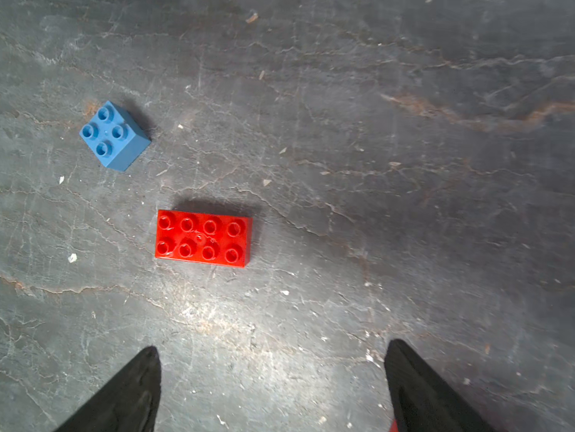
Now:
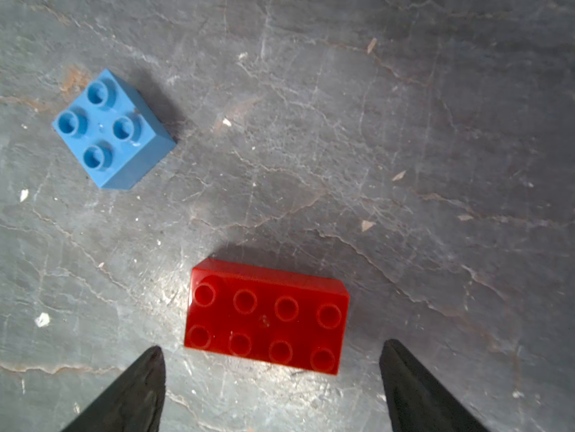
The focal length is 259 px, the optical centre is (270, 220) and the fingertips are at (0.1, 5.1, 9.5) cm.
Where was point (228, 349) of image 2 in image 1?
[179, 255]
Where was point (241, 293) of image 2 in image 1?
[184, 221]
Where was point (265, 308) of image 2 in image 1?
[197, 228]
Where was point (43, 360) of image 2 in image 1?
[73, 284]
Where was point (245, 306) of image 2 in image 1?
[186, 228]
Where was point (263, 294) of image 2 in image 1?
[196, 220]
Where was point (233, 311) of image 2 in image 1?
[180, 231]
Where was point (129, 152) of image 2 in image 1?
[121, 145]
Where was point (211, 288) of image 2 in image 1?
[168, 219]
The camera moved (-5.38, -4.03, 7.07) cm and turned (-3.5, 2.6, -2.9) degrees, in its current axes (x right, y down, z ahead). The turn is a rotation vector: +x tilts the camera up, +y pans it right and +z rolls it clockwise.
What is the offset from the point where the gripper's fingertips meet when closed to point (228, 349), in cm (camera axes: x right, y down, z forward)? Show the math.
Same point in image 1: (179, 255)
Lens distortion: small
Without the rotation = (179, 255) rotated by (3.5, -2.6, 2.9) degrees = (165, 234)
Disparity in y = 234 − 349 = -115 px
Pixels from centre = 234 − 220 = 14 px
Depth = (focal length × move down − pixels from centre × move ahead) ÷ disparity = (259 × (-4.03) − 14 × 7.07) ÷ (-115) = (-1043.77 − 98.98) ÷ (-115) = -1142.75 ÷ (-115) = 9.9 cm
Right of the camera ≈ -1.6 cm
Down from the camera ≈ 4.6 cm
From the fingertips = (right, down, depth) − fingertips = (-1.6, 4.6, 9.9) − (0.1, 5.1, 9.5) = (-1.7, -0.5, 0.4) cm
If I closed now, would that point be between the fingertips? maybe
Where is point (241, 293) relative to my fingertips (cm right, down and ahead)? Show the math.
Same point in image 1: (184, 221)
Lens distortion: small
Without the rotation = (184, 221) rotated by (3.5, -2.6, 2.9) degrees = (171, 200)
Disparity in y = 200 − 293 = -93 px
Pixels from centre = 200 − 220 = -20 px
Depth = (focal length × move down − pixels from centre × move ahead) ÷ disparity = (259 × (-4.03) − (-20) × 7.07) ÷ (-93) = (-1043.77 − (-141.4)) ÷ (-93) = -902.37 ÷ (-93) = 9.7 cm
Right of the camera ≈ -1.1 cm
Down from the camera ≈ 2.5 cm
From the fingertips = (right, down, depth) − fingertips = (-1.1, 2.5, 9.7) − (0.1, 5.1, 9.5) = (-1.2, -2.6, 0.2) cm
If I closed now, would that point be between the fingertips? no
